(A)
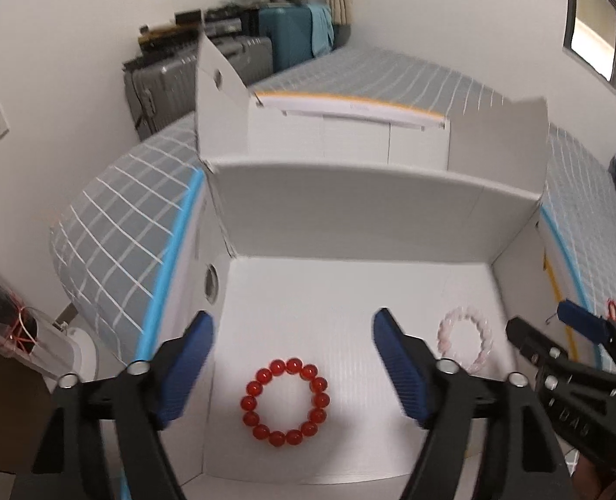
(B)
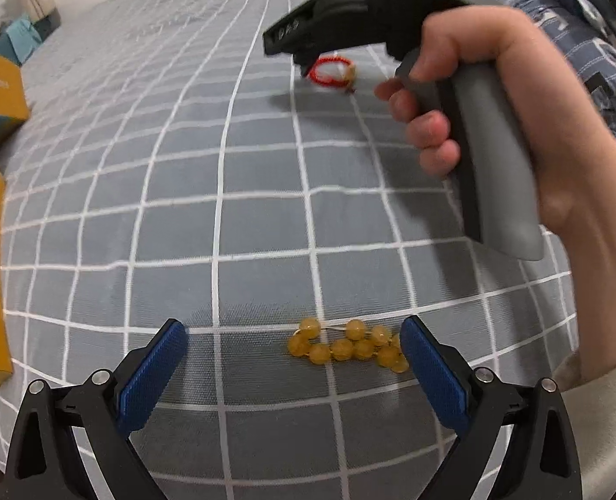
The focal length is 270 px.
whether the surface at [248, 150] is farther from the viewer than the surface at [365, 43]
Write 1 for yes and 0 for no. 1
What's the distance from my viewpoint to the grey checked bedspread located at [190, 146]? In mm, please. ~163 mm
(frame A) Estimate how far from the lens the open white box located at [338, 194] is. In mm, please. ~213 mm
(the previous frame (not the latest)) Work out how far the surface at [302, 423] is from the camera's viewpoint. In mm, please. ~185 mm
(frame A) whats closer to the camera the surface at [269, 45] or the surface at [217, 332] the surface at [217, 332]
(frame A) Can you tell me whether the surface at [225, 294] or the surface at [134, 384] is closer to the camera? the surface at [134, 384]
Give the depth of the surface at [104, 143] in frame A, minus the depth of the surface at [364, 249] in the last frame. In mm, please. 472 mm
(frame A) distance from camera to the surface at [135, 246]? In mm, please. ~279 mm
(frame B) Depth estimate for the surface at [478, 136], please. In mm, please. ~86 mm
